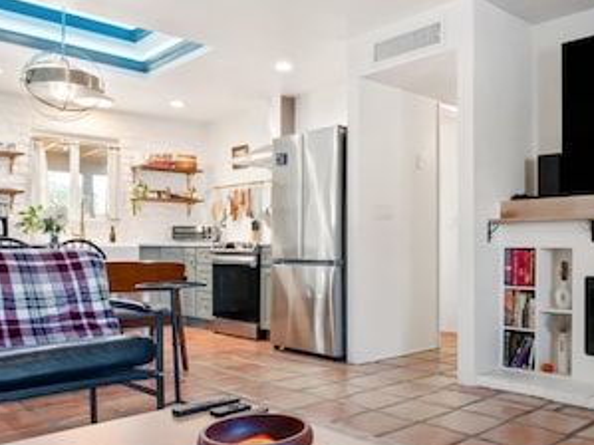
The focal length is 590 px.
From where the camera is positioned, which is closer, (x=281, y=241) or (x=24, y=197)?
(x=281, y=241)

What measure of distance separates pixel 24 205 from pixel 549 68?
5.41m

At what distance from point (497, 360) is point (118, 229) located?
15.9 ft

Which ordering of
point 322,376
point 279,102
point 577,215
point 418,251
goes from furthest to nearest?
point 279,102
point 418,251
point 322,376
point 577,215

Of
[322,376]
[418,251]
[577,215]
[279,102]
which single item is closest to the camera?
[577,215]

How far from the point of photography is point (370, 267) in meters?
4.47

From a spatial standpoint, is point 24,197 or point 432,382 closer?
point 432,382

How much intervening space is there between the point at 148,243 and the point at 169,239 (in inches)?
17.0

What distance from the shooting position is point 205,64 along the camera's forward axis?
5357 mm

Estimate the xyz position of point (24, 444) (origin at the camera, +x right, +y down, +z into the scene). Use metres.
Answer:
(-0.61, 0.51, 1.41)

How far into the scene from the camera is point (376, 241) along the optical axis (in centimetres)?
450

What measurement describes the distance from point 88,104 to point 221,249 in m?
2.27

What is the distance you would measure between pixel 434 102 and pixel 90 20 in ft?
10.1

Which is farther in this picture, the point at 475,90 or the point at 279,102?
the point at 279,102

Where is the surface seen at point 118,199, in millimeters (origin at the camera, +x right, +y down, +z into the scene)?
(-2030, -261, 7103)

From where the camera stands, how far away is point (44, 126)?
6.72 m

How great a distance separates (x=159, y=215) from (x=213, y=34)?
339 centimetres

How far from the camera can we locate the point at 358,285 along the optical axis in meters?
4.41

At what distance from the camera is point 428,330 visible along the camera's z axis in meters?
4.84

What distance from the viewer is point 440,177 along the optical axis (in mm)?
5274

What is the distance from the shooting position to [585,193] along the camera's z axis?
11.2ft

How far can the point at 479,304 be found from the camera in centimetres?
367

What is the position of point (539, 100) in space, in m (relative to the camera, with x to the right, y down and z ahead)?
(1.75, -0.88, 4.04)
